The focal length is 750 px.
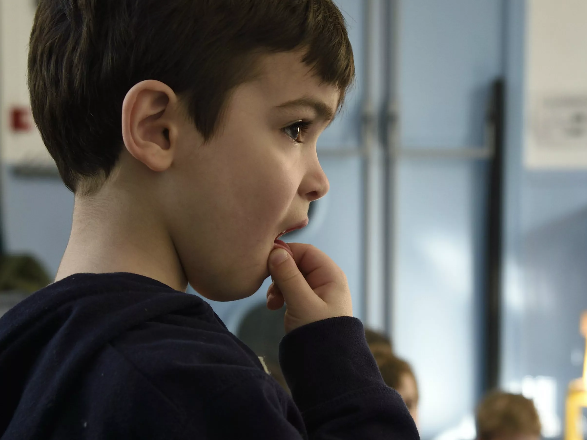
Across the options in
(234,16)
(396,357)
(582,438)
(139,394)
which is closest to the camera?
(139,394)

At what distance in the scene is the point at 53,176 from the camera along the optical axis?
340 centimetres

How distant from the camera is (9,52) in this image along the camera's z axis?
11.0ft

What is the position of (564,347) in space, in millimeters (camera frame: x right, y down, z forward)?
(1158, 547, 3113)

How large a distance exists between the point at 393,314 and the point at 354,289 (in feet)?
0.69

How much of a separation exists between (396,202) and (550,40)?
0.96m

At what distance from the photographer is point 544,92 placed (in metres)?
3.10

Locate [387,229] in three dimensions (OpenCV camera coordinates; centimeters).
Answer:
(43, 4, 334)

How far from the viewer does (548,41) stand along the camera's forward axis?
3.08m

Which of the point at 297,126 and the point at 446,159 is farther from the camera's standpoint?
the point at 446,159

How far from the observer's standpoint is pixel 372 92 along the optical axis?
3.30m

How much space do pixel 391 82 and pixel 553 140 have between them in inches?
29.5

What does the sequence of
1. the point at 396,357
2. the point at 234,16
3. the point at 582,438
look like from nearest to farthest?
the point at 234,16 < the point at 396,357 < the point at 582,438

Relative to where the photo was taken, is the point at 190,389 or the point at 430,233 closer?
the point at 190,389

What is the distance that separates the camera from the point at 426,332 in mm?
3320

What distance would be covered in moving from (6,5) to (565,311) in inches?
108

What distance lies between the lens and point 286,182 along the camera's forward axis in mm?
574

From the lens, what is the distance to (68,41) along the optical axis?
1.90ft

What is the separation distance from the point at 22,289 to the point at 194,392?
2.29 metres

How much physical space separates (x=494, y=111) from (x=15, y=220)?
7.15 ft

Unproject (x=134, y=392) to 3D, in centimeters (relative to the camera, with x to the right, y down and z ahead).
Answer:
(-9, 10, 44)

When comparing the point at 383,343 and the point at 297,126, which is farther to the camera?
the point at 383,343

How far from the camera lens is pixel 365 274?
3352 mm
